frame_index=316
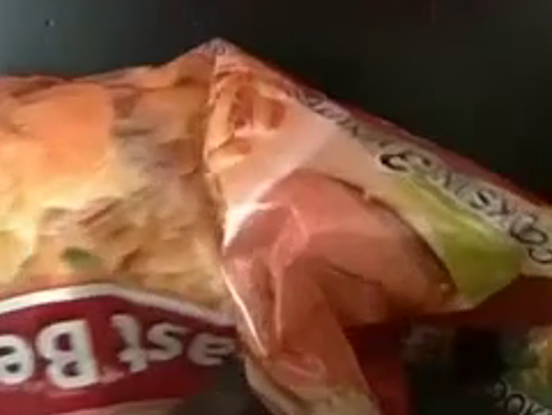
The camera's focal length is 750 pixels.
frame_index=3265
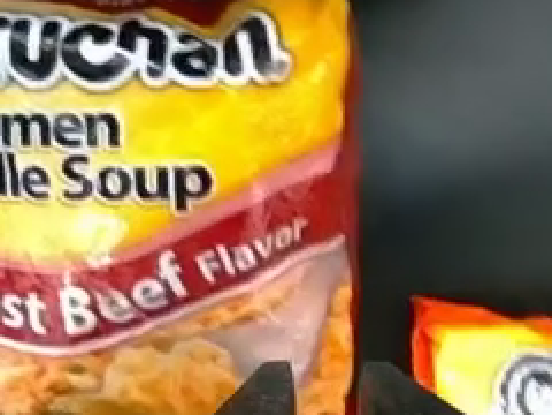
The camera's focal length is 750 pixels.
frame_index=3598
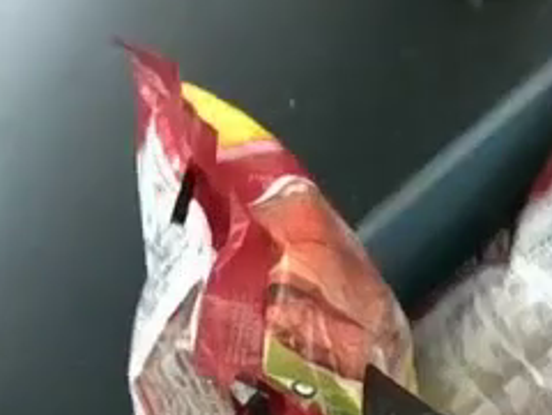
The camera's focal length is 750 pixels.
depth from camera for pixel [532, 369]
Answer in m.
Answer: 0.18 m
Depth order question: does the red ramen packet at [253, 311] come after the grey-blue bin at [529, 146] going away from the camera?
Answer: Nope
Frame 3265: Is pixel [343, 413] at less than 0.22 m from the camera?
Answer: Yep
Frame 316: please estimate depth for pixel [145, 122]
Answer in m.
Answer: 0.10 m
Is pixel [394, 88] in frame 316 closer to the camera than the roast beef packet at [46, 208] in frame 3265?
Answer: Yep
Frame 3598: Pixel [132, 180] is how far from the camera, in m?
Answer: 0.31 m
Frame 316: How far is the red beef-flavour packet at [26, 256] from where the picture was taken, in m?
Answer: 0.10 m
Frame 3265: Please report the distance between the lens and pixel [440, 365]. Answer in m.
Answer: 0.17 m
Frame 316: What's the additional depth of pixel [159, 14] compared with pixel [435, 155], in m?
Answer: 0.04 m
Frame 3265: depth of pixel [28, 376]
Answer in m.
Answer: 0.16 m
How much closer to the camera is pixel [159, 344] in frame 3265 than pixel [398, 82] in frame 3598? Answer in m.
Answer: 0.12 m
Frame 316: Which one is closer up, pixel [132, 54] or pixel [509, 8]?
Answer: Pixel [509, 8]
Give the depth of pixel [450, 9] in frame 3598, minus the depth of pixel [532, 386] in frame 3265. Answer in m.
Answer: 0.12 m
